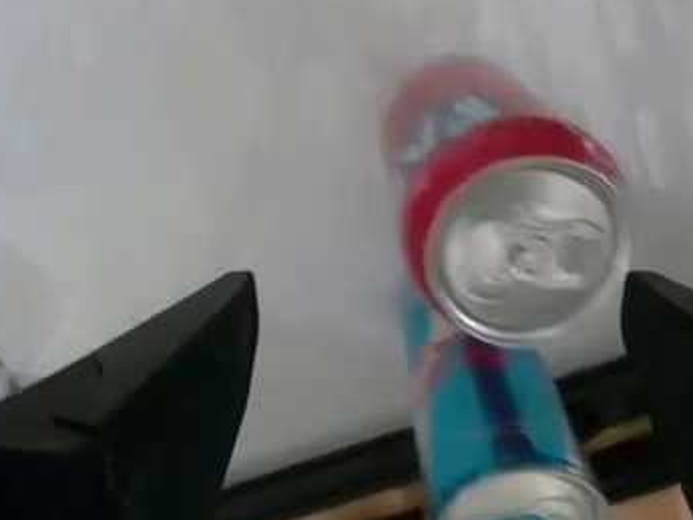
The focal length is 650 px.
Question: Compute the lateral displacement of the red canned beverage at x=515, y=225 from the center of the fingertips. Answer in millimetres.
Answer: 23 mm to the right or so.

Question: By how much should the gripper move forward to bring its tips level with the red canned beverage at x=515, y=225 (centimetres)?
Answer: Approximately 6.1 cm.

